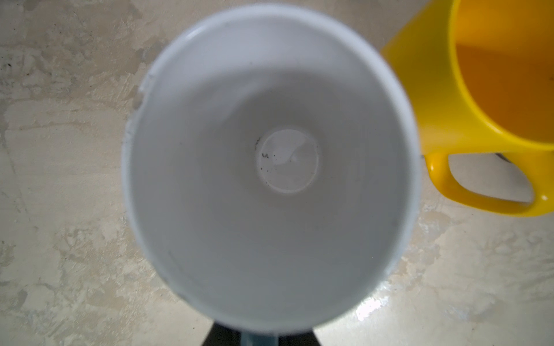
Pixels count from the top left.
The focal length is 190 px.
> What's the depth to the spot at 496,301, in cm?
Approx. 17.1cm
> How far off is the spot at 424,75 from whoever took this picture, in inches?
Approx. 3.1in
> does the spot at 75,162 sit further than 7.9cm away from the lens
Yes
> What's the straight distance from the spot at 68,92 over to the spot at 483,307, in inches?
Approx. 16.3in
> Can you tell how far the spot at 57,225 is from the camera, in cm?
Approx. 18.3cm
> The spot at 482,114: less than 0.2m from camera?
Yes
